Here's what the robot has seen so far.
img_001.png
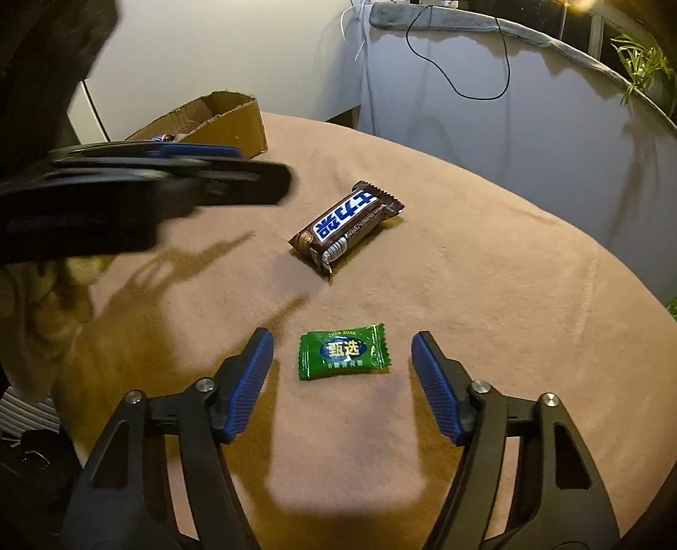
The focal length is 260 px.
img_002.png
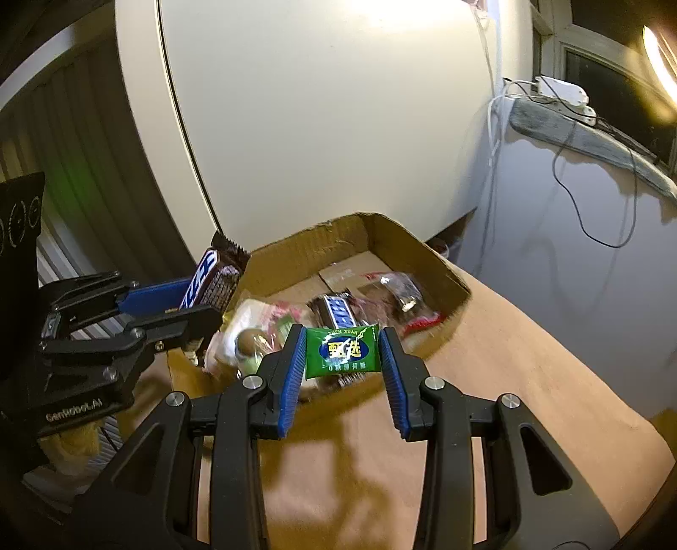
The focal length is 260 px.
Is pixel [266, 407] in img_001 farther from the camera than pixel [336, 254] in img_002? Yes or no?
no
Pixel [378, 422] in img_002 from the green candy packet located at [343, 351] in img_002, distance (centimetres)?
12.0 cm
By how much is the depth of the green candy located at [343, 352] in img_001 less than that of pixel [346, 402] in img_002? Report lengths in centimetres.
6.2 cm
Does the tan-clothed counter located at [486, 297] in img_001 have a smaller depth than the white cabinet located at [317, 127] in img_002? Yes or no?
yes
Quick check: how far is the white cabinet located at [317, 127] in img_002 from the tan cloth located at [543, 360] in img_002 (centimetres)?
35.3 cm
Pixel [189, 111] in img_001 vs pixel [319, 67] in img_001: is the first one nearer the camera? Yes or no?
yes
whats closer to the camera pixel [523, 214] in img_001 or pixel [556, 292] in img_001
pixel [556, 292] in img_001
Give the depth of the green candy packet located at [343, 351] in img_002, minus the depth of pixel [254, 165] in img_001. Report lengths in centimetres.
2.5 cm
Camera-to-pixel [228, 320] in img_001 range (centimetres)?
14.5 cm
